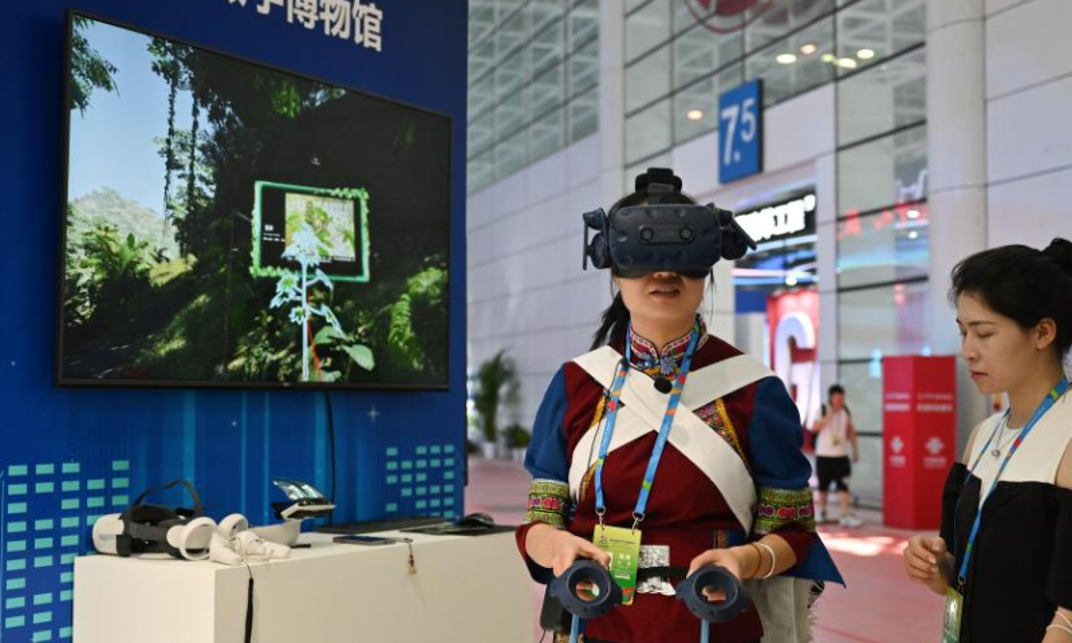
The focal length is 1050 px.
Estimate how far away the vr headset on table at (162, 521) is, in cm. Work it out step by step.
Endpoints: (97, 519), (216, 524)
True size ≈ 36.5 cm
Size in the image = √((216 − 97)² + (524 − 519)²) = 119 px
Depth = focal length × true size / size in the image = 1050 × 36.5 / 119 = 322.1 cm
